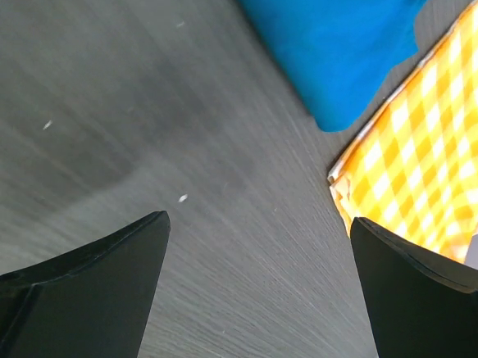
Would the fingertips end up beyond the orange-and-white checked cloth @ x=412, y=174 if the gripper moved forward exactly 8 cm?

No

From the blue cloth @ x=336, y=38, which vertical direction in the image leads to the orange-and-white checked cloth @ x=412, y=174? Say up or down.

down

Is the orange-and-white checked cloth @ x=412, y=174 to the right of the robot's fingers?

Yes

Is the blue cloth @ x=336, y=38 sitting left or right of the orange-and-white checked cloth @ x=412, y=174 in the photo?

left

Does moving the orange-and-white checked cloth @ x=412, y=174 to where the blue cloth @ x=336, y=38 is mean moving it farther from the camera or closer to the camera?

closer

